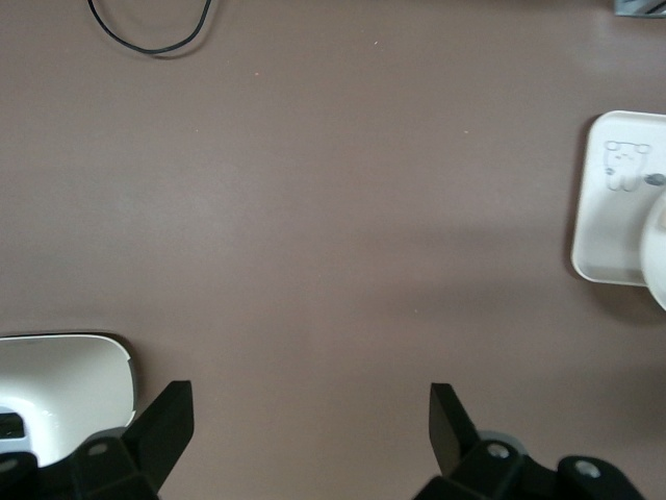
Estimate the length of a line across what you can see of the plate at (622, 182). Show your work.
Real size ≈ 22.3 cm
Edges: (609, 282), (633, 113)
Size in pixels = √((633 − 609)² + (282 − 113)²) = 171 px
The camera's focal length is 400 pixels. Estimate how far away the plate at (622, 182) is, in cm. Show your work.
Depth = focal length × real size / size in pixels = 400 × 22.3 / 171 = 52.2 cm
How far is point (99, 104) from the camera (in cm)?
50.0
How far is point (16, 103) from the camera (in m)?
0.496
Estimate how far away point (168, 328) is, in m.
0.524
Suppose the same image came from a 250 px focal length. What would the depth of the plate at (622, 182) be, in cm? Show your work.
Depth = focal length × real size / size in pixels = 250 × 22.3 / 171 = 32.6 cm
